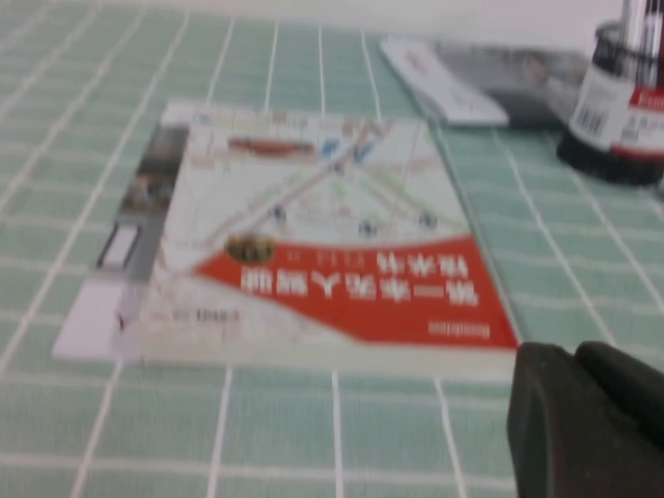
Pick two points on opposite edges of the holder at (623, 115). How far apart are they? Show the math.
Actual span ≈ 12.2 cm
Opposite edges: (610, 22), (610, 181)
Span in the image = 181 − 22 = 159 px
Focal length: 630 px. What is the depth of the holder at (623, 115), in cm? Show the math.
Distance = focal length × actual span / span in the image = 630 × 12.2 / 159 = 48.3 cm
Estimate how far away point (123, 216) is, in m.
0.385
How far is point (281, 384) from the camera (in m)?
0.289
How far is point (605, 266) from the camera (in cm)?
39.1
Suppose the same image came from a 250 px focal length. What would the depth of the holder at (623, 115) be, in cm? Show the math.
Distance = focal length × actual span / span in the image = 250 × 12.2 / 159 = 19.2 cm
